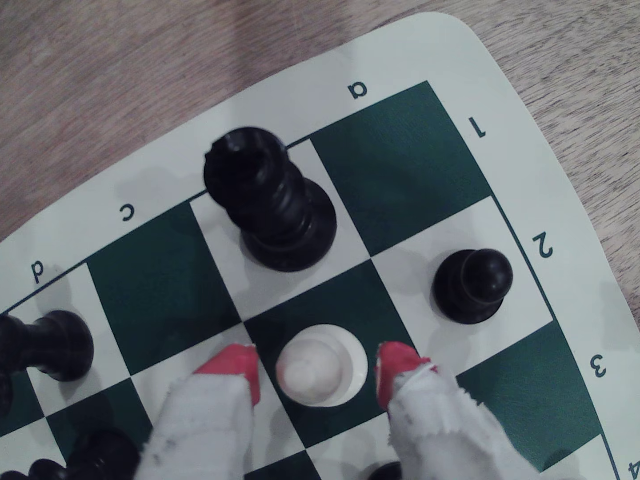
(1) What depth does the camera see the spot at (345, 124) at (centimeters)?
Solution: about 15.4 cm
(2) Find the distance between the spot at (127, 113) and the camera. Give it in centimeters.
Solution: about 16.3 cm
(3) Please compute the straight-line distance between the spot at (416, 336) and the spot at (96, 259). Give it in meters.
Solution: about 0.096 m
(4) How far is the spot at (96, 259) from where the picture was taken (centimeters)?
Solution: about 15.5 cm
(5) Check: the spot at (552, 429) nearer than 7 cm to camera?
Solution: no
